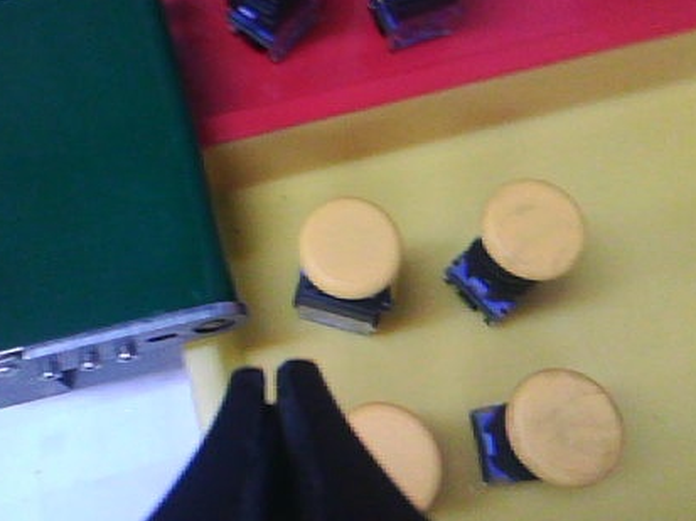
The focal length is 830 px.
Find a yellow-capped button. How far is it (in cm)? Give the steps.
Location: (533, 223)
Edge pixels: (496, 193), (570, 266)
Apparent size = sqrt((570 - 496)**2 + (266 - 193)**2) = 104 px
Real size ~ 3.7 cm
Distance = focal length * real size / apparent size = 830 * 3.7 / 104 = 29.5 cm
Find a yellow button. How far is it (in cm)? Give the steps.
Location: (349, 241)
Edge pixels: (299, 248), (400, 248)
Apparent size = 400 - 299 = 101 px
Real size ~ 3.6 cm
Distance = focal length * real size / apparent size = 830 * 3.6 / 101 = 29.6 cm
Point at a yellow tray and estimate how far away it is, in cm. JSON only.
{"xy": [679, 139], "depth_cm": 38.9}
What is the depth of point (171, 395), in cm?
35.7
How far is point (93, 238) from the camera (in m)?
0.311
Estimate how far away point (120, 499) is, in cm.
34.3
